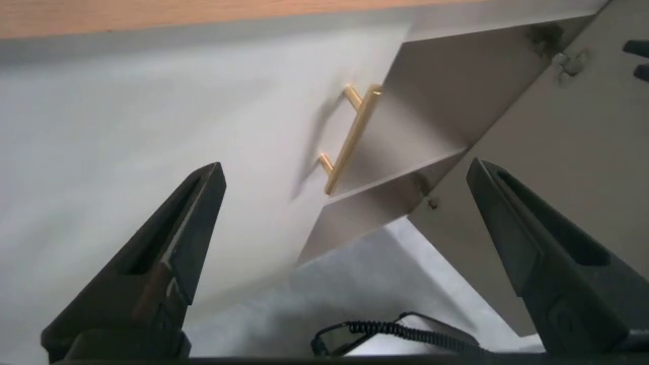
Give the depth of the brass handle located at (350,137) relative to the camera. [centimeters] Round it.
It's roughly 30cm from the lens.
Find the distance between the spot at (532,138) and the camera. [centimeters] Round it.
Estimated at 56cm.
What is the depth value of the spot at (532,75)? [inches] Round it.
21in.
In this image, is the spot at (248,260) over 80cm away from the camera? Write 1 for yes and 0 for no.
0
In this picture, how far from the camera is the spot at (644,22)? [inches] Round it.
Close to 16in.
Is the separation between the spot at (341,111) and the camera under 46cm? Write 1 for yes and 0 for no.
1
